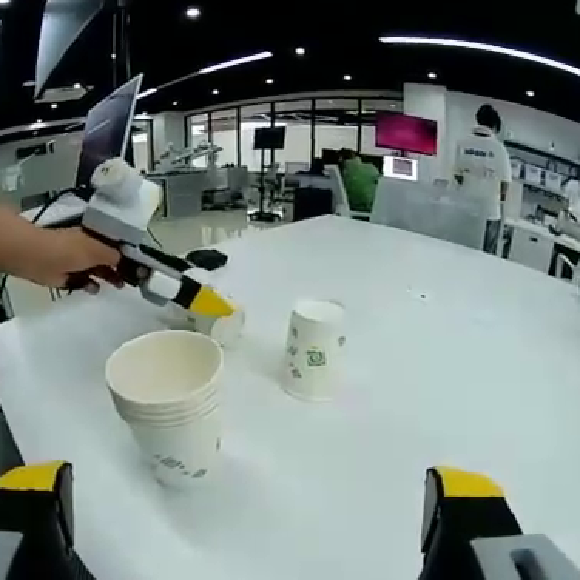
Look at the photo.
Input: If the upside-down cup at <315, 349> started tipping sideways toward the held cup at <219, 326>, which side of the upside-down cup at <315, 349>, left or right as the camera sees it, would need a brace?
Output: Left.
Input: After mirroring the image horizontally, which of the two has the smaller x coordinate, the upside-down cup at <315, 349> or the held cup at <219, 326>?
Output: The upside-down cup.
